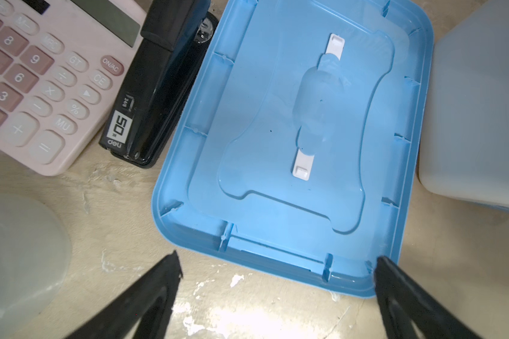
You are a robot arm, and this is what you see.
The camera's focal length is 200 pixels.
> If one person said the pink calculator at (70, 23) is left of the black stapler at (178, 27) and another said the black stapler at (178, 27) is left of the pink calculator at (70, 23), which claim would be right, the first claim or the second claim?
the first claim
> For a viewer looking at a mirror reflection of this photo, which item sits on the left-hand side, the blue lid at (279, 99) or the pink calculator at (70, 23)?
the blue lid
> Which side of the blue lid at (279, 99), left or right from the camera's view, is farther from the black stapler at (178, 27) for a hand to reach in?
right
